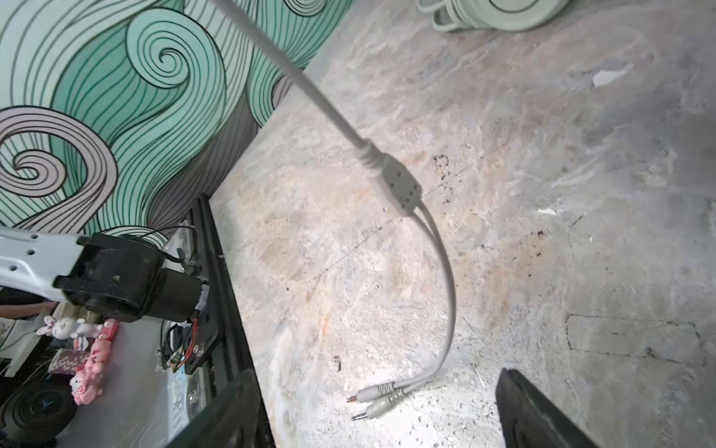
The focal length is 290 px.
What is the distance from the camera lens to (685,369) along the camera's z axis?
12.9 centimetres

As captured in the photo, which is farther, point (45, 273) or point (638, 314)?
point (45, 273)

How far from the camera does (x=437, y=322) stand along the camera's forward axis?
0.22m

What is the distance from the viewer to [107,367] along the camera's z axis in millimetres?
599

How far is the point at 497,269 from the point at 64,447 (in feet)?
2.60

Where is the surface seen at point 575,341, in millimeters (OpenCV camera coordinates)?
(126, 64, 160)

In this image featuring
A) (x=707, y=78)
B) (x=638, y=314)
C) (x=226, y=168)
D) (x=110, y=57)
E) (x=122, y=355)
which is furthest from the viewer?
(x=226, y=168)

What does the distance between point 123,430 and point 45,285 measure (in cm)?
25.5

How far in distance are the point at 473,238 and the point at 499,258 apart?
2.6cm

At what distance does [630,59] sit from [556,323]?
194 mm

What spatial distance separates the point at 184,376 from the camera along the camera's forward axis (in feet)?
1.33

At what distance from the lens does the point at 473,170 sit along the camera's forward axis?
251 mm

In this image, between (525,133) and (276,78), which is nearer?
(525,133)

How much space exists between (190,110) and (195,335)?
1.434 feet

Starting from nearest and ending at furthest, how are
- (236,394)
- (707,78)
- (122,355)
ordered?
(236,394)
(707,78)
(122,355)

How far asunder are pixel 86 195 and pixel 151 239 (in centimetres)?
13.9

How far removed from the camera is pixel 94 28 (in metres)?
0.51

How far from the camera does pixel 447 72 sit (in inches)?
12.88

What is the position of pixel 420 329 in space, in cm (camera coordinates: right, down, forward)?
(5.0, 7.7, 22.3)

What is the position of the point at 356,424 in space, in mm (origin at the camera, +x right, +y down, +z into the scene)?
(0, 145, 226)

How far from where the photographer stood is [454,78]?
12.47 inches

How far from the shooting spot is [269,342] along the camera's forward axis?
0.33 meters

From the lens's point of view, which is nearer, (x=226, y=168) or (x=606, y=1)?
(x=606, y=1)
